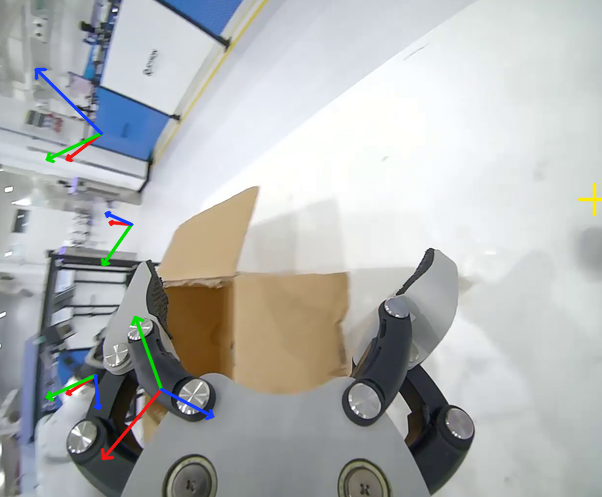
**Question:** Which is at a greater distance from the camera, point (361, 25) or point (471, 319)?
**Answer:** point (361, 25)

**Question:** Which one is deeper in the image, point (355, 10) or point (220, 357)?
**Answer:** point (355, 10)

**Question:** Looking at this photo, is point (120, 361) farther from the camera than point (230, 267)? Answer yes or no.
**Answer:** no

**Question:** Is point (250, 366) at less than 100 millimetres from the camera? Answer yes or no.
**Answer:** no

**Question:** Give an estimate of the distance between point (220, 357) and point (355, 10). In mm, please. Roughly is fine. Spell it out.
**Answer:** one thousand eight hundred twenty millimetres

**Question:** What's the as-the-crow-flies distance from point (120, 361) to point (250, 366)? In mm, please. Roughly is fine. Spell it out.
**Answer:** one hundred seventy-four millimetres

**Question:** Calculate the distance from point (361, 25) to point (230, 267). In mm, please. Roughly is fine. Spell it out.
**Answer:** one thousand six hundred twenty-eight millimetres

